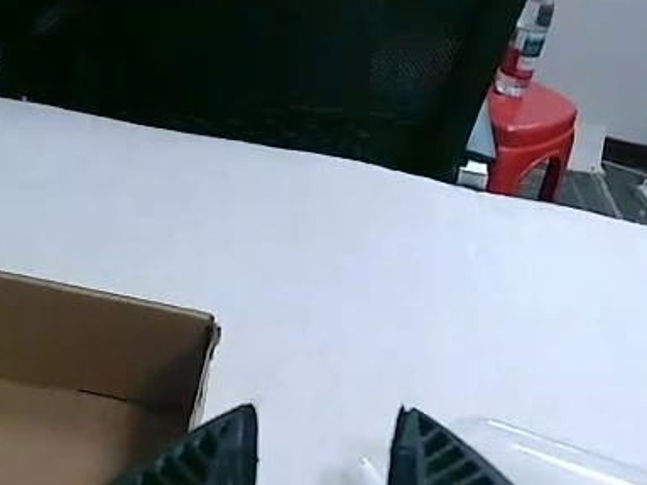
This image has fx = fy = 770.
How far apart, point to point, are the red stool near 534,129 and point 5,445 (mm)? ~995 mm
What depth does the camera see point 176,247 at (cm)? ~38.7 cm
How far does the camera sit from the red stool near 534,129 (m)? ~1.142 m
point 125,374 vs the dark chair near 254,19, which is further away the dark chair near 254,19
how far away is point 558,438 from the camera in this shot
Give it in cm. ~32.1 cm
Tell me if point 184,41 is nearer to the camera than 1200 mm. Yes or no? yes
